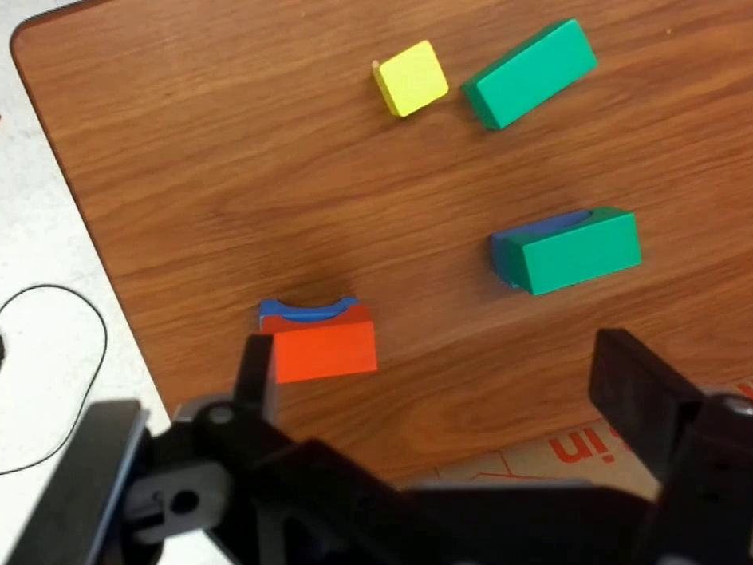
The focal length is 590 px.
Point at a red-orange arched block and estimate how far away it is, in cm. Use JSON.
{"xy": [321, 348], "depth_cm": 33.2}
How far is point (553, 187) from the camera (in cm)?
35.3
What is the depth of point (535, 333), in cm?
37.9
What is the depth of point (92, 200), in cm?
34.4
